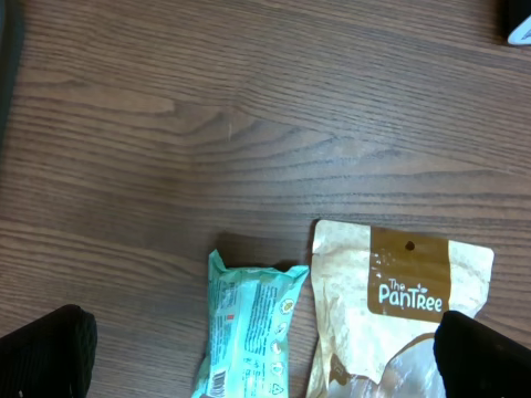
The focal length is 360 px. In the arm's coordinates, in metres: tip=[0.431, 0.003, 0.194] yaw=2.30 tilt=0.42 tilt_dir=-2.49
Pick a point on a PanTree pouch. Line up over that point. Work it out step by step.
PanTree pouch: at (392, 276)
Going straight down, the gripper lands at: (252, 231)
Offset right in the picture ≈ 0.107 m
Offset up in the picture ≈ -0.032 m
Picture right, in the arm's axes = (cos(yaw), sin(yaw)) = (cos(2.30), sin(2.30)) = (-0.666, 0.746)
Picture up, in the arm's axes = (-sin(yaw), cos(yaw)) = (-0.746, -0.666)
Move = offset right * picture right + offset up * picture up = 0.107 * (-0.666, 0.746) + (-0.032) * (-0.746, -0.666) = (-0.047, 0.101) m
New position = tip + move = (0.431, 0.003) + (-0.047, 0.101) = (0.384, 0.104) m
Length of the move = sqrt((-0.047)^2 + 0.101^2) = 0.111 m
Lined up before the move (within 0.02 m)? 0.111 >= 0.02, so no
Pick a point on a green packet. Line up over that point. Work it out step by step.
Green packet: at (252, 293)
Going straight down, the gripper lands at: (252, 231)
Offset right in the picture ≈ 0.000 m
Offset up in the picture ≈ -0.043 m
Picture right, in the arm's axes = (cos(yaw), sin(yaw)) = (cos(2.30), sin(2.30)) = (-0.666, 0.746)
Picture up, in the arm's axes = (-sin(yaw), cos(yaw)) = (-0.746, -0.666)
Move = offset right * picture right + offset up * picture up = 0.000 * (-0.666, 0.746) + (-0.043) * (-0.746, -0.666) = (0.032, 0.029) m
New position = tip + move = (0.431, 0.003) + (0.032, 0.029) = (0.463, 0.032) m
Length of the move = sqrt(0.032^2 + 0.029^2) = 0.043 m
Lined up before the move (within 0.02 m)? 0.043 >= 0.02, so no
